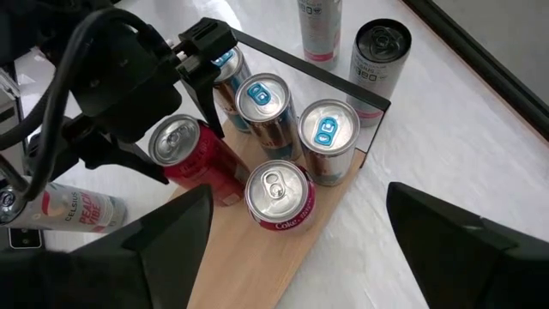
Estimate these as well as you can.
Measured from the fingertips in the gripper frame, the black-topped can @ [382, 44] lies 3.9 in to the right, 2.4 in up and 8.2 in forward.
Depth-wise, along the approach, the red canned beverage @ [280, 196] lies in front of the fingers by 4.5 in.
Lining my fingers up with the red canned beverage @ [280, 196] takes a sideways move of 0.2 in to the left.
